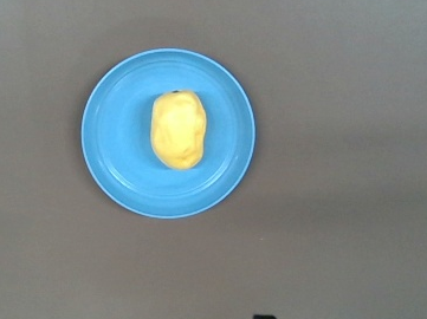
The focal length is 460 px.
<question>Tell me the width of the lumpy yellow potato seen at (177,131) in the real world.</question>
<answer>60mm</answer>
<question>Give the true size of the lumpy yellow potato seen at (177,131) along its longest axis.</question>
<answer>87mm</answer>
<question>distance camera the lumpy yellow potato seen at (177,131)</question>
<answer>487mm</answer>
